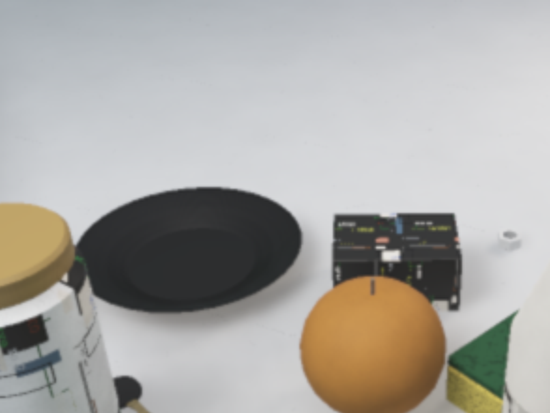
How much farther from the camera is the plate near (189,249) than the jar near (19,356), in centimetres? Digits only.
25.7

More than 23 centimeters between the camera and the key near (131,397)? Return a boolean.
True

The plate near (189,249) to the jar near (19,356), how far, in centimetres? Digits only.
26.4

